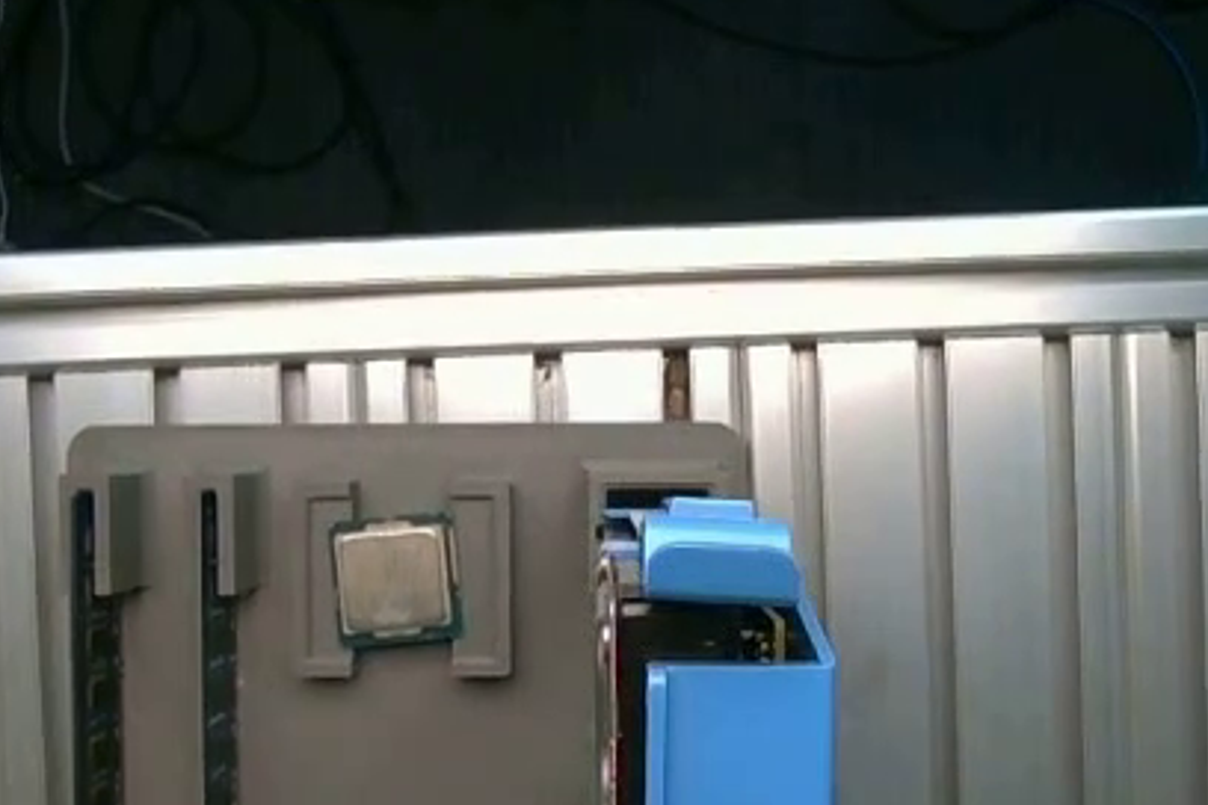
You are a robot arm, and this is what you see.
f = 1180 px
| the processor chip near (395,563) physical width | 3.4 cm. |
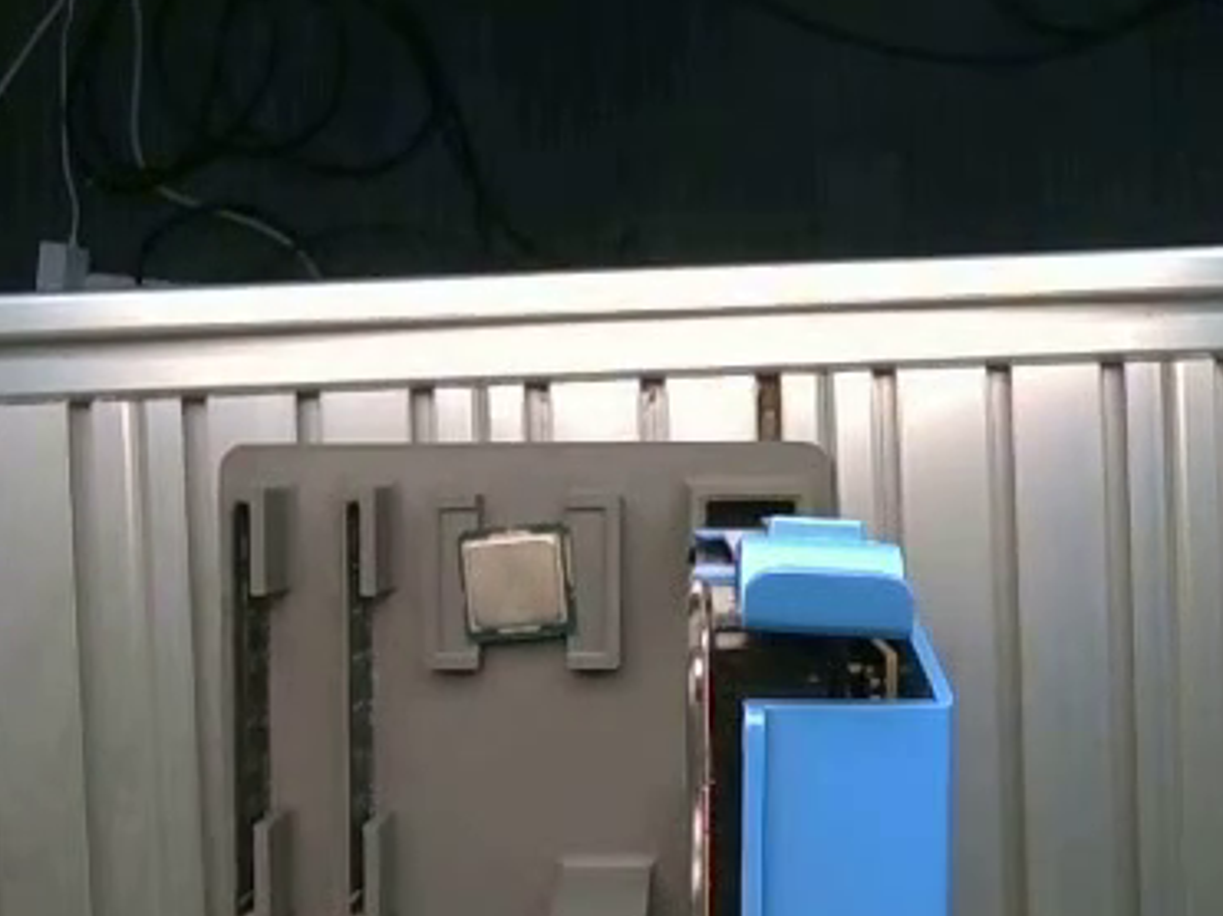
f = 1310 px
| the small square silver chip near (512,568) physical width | 3.5 cm. |
